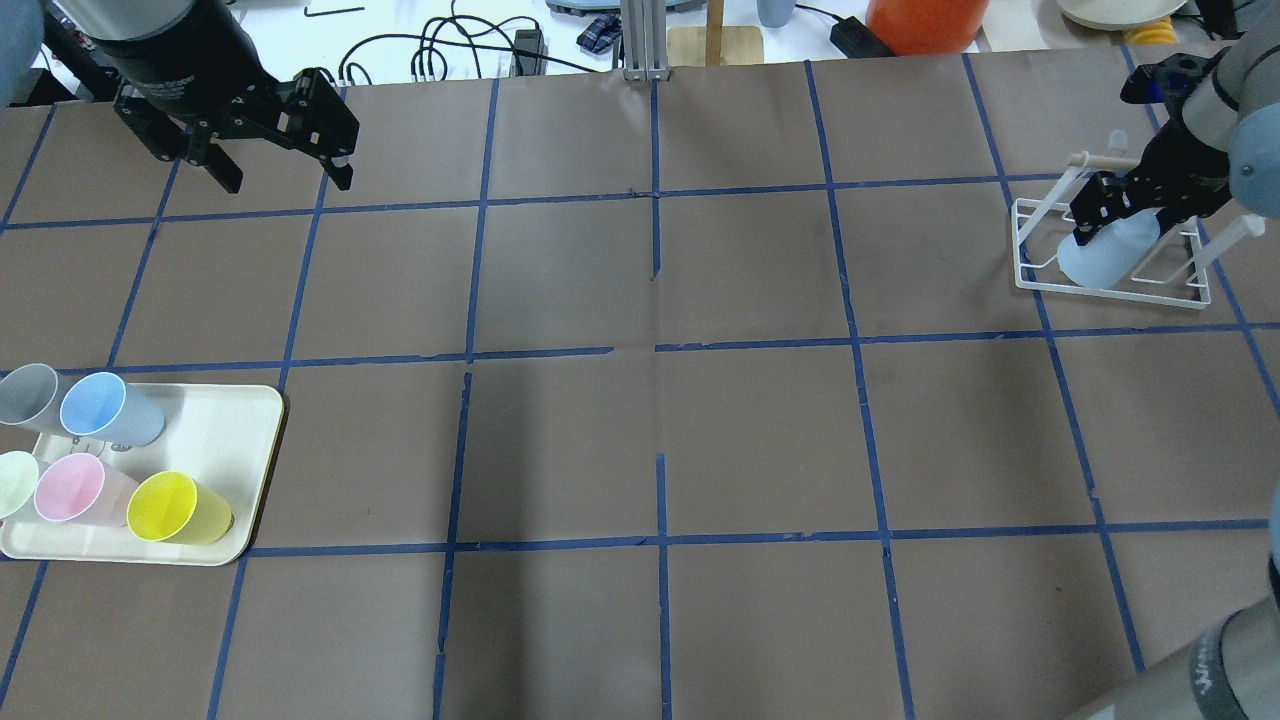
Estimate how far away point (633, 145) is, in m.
1.025
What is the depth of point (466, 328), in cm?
91.1
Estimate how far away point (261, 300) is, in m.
0.947
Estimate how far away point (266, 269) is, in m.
0.966
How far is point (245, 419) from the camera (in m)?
0.871
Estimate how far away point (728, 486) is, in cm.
80.6
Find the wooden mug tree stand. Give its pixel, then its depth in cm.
(717, 43), 114.3 cm
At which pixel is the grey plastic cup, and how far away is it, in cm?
(31, 394), 85.2 cm
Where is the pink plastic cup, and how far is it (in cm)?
(74, 488), 80.3 cm
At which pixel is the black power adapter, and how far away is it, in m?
(529, 57), 1.176 m
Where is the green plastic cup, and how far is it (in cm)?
(19, 469), 80.3 cm
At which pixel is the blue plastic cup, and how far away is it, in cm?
(104, 407), 85.2 cm
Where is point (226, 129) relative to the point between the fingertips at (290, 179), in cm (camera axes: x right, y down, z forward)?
-0.9, -1.7, -7.1
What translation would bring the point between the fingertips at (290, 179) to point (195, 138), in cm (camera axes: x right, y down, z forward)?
-3.2, -1.1, -6.9
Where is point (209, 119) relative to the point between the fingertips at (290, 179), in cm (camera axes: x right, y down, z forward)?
-1.2, -1.9, -8.6
